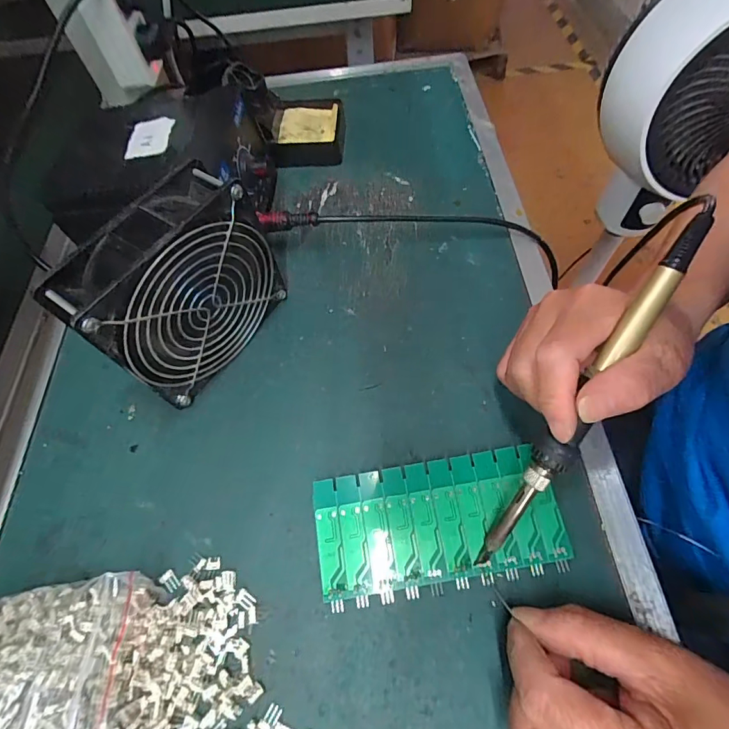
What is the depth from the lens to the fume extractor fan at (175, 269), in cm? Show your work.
Opposite edges: (246, 190), (97, 348)
Physical size across the line of sight ≈ 14.1 cm
Size in pixels = √((246 − 97)² + (348 − 190)²) = 217 px
Focal length ≈ 430 px
Distance from the camera = focal length × physical size ÷ size in pixels = 430 × 14.1 ÷ 217 = 27.9 cm
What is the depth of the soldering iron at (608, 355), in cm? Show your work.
Opposite edges: (694, 197), (474, 563)
Physical size across the line of sight ≈ 21.8 cm
Size in pixels = √((694 − 474)² + (563 − 197)²) = 427 px
Distance from the camera = focal length × physical size ÷ size in pixels = 430 × 21.8 ÷ 427 = 22.0 cm
